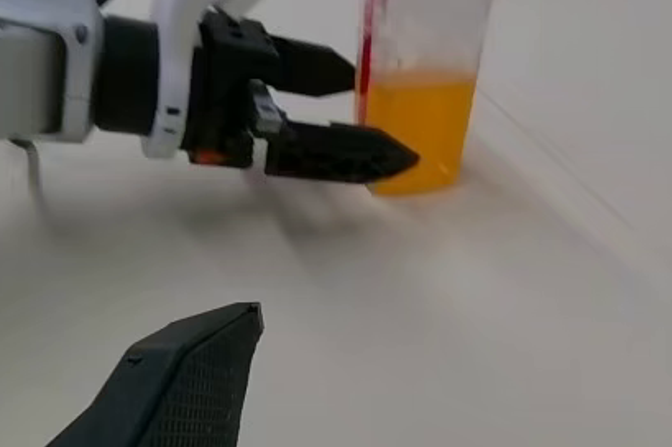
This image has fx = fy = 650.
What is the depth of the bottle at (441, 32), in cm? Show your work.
Physical size ~ 5.8 cm
Endpoints: (363, 25), (486, 37)
Size in pixels = sqrt((486 - 363)**2 + (37 - 25)**2) = 124 px
Depth = focal length * physical size / size in pixels = 650 * 5.8 / 124 = 30.4 cm
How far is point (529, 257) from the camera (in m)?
0.32
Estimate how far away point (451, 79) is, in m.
0.31
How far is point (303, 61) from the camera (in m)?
0.33
